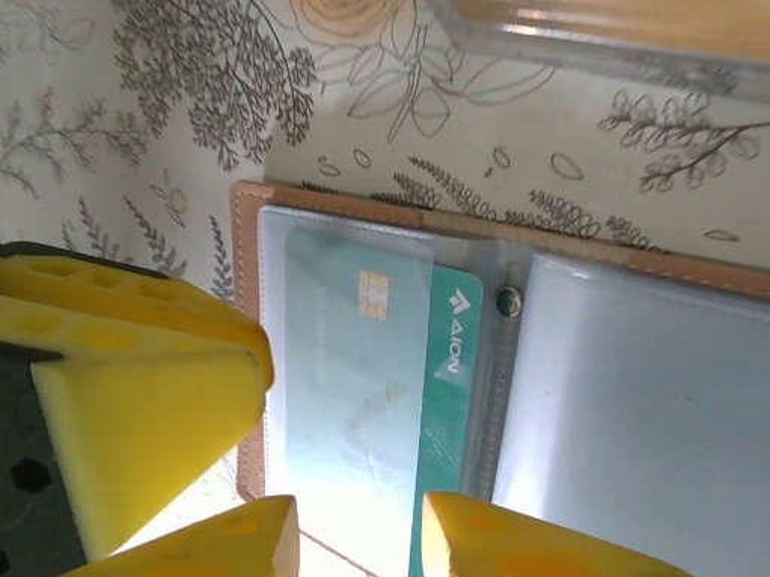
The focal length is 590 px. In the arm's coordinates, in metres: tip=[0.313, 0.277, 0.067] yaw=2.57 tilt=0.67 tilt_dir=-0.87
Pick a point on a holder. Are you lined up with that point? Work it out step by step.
Holder: pixel (666, 404)
Going straight down, the gripper lands at: (482, 419)
Gap right in the image ≈ 0.034 m
Gap up in the image ≈ 0.009 m
Image right, in the arm's axes = (cos(yaw), sin(yaw)) = (cos(2.57), sin(2.57)) = (-0.841, 0.541)
Image up, in the arm's axes = (-sin(yaw), cos(yaw)) = (-0.541, -0.841)
Move = gap right * image right + gap up * image up = 0.034 * (-0.841, 0.541) + 0.009 * (-0.541, -0.841) = (-0.033, 0.011) m
Target = tip + move = (0.313, 0.277) + (-0.033, 0.011) = (0.280, 0.288) m
Distance to move = sqrt((-0.033)^2 + 0.011^2) = 0.035 m
Lined up (within 0.02 m)? 0.035 >= 0.02, so no
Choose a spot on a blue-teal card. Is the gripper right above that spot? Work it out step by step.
Blue-teal card: pixel (371, 374)
Going straight down, the gripper lands at: (482, 419)
Gap right in the image ≈ -0.028 m
Gap up in the image ≈ 0.005 m
Image right, in the arm's axes = (cos(yaw), sin(yaw)) = (cos(2.57), sin(2.57)) = (-0.841, 0.541)
Image up, in the arm's axes = (-sin(yaw), cos(yaw)) = (-0.541, -0.841)
Move = gap right * image right + gap up * image up = -0.028 * (-0.841, 0.541) + 0.005 * (-0.541, -0.841) = (0.021, -0.019) m
Target = tip + move = (0.313, 0.277) + (0.021, -0.019) = (0.334, 0.258) m
Distance to move = sqrt(0.021^2 + (-0.019)^2) = 0.028 m
Lined up (within 0.02 m)? 0.028 >= 0.02, so no
